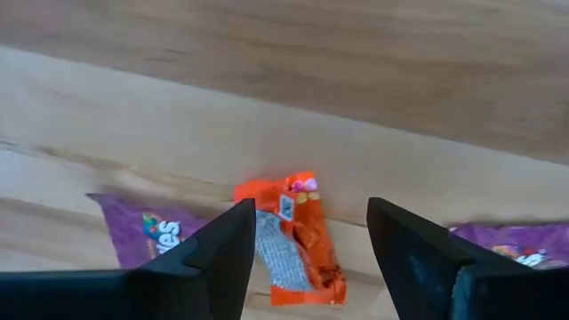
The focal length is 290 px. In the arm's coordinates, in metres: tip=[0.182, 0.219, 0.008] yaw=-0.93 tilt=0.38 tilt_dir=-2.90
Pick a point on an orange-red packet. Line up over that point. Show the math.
Orange-red packet: at (292, 240)
Spot straight below the gripper: (322, 181)
Gap right in the image ≈ -0.011 m
Gap up in the image ≈ -0.026 m
Image right, in the arm's axes = (cos(yaw), sin(yaw)) = (cos(-0.93), sin(-0.93)) = (0.598, -0.802)
Image up, in the arm's axes = (-sin(yaw), cos(yaw)) = (0.802, 0.598)
Move = gap right * image right + gap up * image up = -0.011 * (0.598, -0.802) + (-0.026) * (0.802, 0.598) = (-0.027, -0.007) m
New position = tip + move = (0.182, 0.219) + (-0.027, -0.007) = (0.155, 0.212) m
Distance to move = sqrt((-0.027)^2 + (-0.007)^2) = 0.028 m
Lined up already (within 0.02 m)? 0.028 >= 0.02, so no
